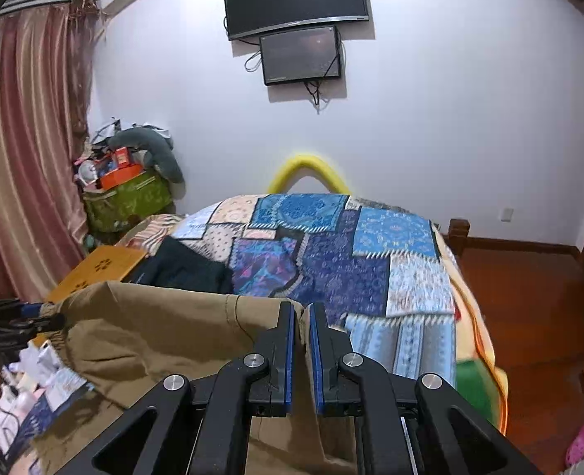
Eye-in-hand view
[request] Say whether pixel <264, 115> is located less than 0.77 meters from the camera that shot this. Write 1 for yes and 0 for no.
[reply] 0
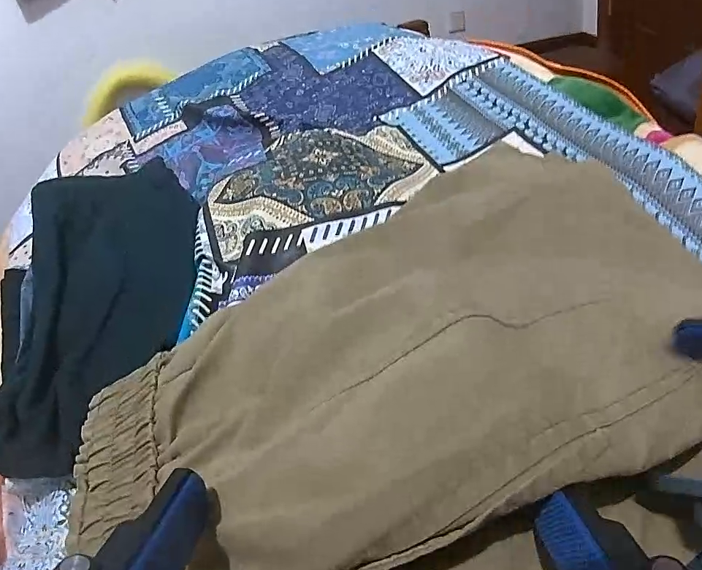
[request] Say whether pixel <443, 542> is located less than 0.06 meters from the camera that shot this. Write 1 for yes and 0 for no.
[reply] 0
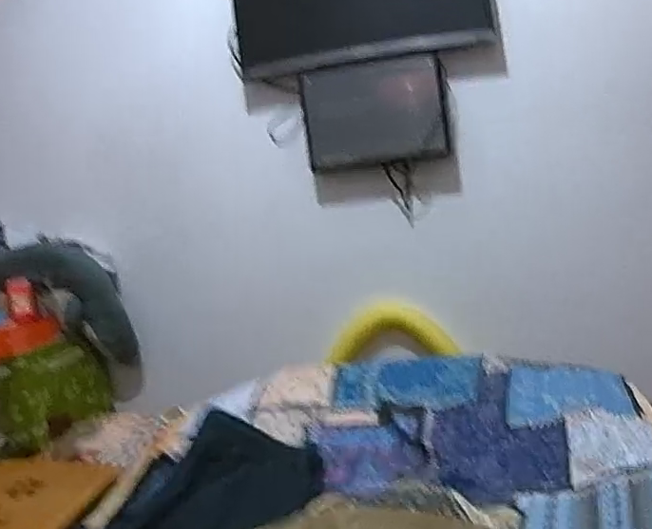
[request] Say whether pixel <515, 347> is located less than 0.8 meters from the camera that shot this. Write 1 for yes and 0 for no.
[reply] 0
